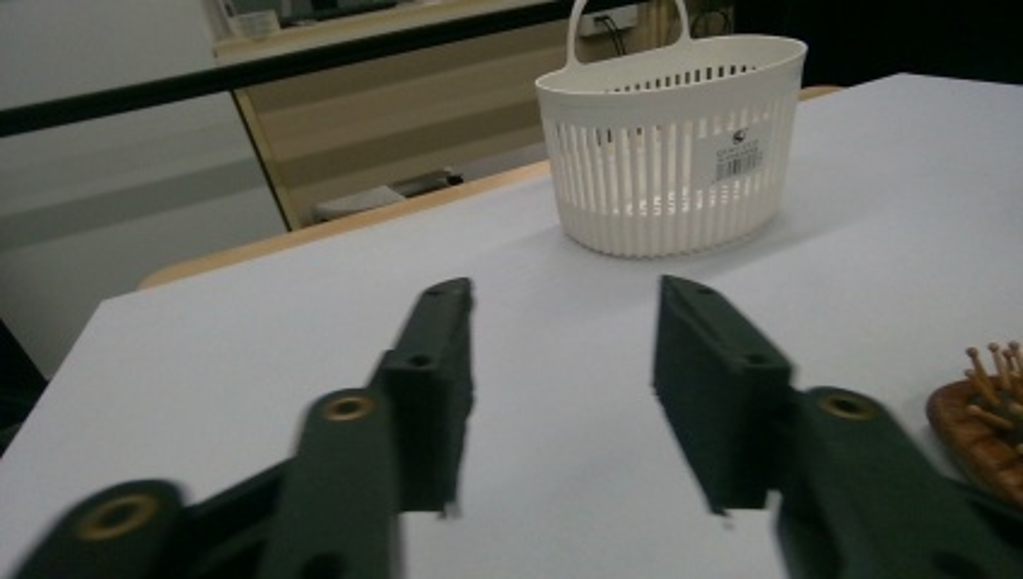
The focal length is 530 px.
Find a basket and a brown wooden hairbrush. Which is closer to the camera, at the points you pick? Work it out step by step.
Basket: at (669, 117), depth: about 26.5 cm
Brown wooden hairbrush: at (975, 406), depth: about 17.3 cm
Comparison: 17.3 < 26.5
Closer: brown wooden hairbrush
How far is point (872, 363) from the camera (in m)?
0.22
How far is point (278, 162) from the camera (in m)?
1.34
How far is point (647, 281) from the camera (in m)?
0.30
